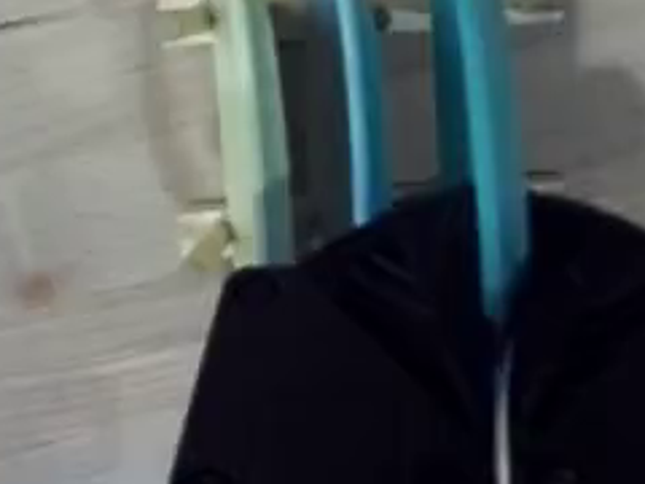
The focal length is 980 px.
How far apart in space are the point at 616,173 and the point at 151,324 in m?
0.165

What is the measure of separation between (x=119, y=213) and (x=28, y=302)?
0.136ft

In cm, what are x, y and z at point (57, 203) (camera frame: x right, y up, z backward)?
(-8.4, 1.3, -33.7)

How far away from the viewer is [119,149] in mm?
332

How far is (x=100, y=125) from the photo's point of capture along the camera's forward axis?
13.01 inches

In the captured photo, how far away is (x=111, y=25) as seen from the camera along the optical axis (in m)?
0.323

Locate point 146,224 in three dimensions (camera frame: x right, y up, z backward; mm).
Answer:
(-56, 6, -338)

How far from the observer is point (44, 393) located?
352mm

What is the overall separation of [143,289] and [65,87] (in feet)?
0.230

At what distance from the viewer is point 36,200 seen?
0.337 meters

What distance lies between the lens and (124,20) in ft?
1.057

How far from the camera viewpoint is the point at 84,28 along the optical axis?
323mm

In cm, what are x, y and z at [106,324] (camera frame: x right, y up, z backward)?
(-7.0, -2.6, -34.6)

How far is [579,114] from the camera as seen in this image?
32.4 centimetres

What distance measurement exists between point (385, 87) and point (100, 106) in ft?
0.299

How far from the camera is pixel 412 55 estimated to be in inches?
12.59

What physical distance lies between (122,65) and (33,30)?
2.9 centimetres

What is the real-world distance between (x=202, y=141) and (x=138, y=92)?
0.025 meters
